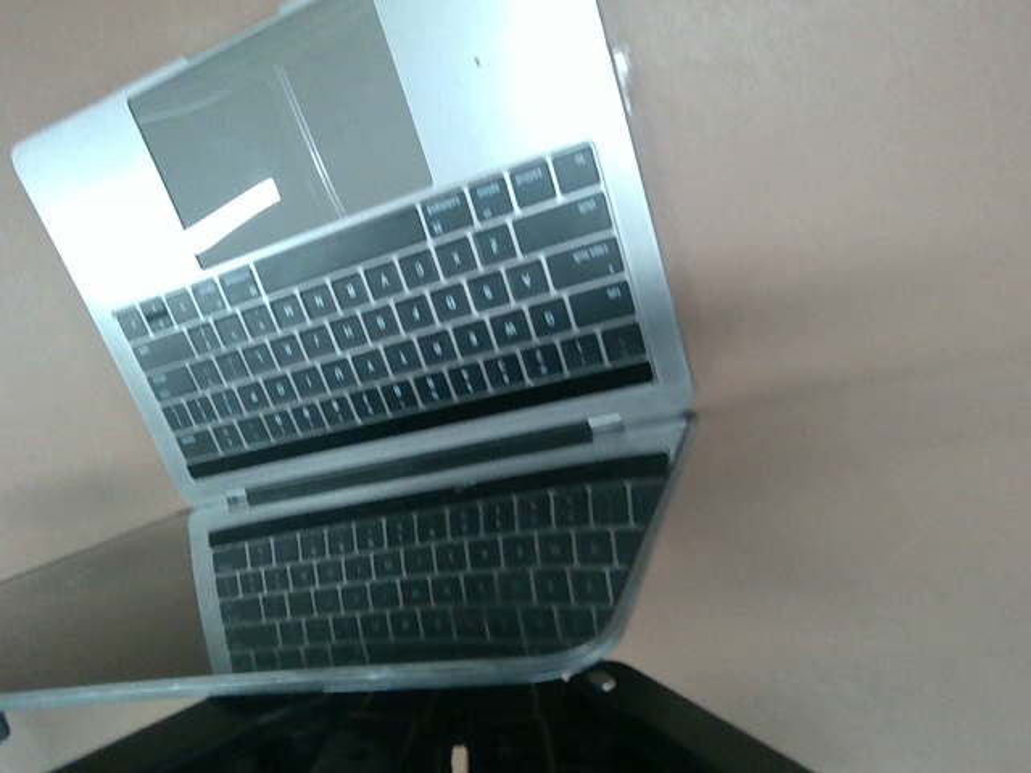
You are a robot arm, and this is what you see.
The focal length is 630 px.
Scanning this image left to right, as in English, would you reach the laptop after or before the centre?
before
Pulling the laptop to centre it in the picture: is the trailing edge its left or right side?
left
